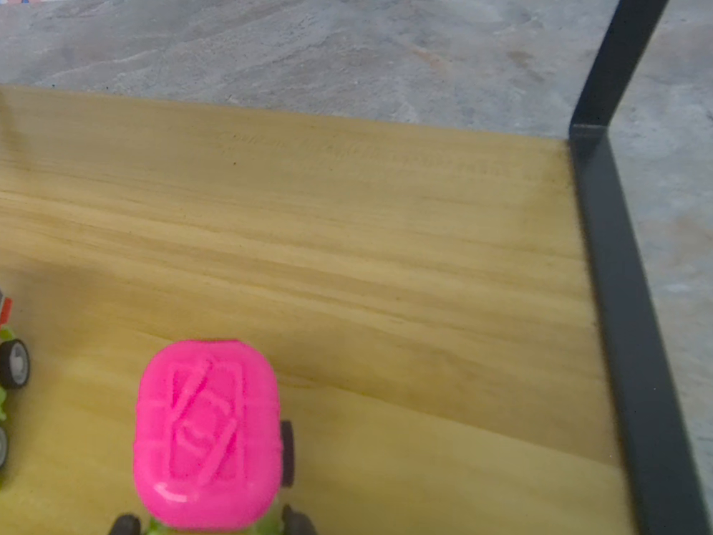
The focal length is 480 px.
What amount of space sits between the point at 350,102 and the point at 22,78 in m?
0.194

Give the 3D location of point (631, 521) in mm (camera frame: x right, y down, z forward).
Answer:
(54, 49, 122)

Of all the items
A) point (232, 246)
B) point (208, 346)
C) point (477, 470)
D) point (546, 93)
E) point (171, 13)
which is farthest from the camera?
point (171, 13)

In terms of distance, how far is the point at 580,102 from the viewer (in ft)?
0.675

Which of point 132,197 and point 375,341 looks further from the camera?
point 132,197

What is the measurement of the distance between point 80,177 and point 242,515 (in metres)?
0.156

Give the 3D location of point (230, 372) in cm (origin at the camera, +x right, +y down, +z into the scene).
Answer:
(-2.2, 1.7, 8.1)

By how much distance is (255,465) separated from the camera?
0.247ft

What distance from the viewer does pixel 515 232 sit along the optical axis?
177 millimetres

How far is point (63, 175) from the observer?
6.97 inches

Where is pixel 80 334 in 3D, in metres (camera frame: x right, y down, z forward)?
(-0.082, 0.019, 0.130)

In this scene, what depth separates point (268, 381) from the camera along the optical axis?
0.082 m

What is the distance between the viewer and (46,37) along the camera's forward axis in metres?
0.280

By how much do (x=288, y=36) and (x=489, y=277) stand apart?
0.198 m

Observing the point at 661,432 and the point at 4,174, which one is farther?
the point at 4,174

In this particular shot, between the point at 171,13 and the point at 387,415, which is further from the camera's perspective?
the point at 171,13

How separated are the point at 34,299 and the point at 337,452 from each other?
4.10 inches

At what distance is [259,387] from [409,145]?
0.469 feet

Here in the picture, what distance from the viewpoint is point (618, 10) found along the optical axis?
7.23 inches

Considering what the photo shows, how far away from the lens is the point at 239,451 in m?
0.075

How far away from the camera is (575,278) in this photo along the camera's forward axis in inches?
6.50

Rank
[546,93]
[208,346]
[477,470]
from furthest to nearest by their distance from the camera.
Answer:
1. [546,93]
2. [477,470]
3. [208,346]

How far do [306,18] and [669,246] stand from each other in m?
0.217
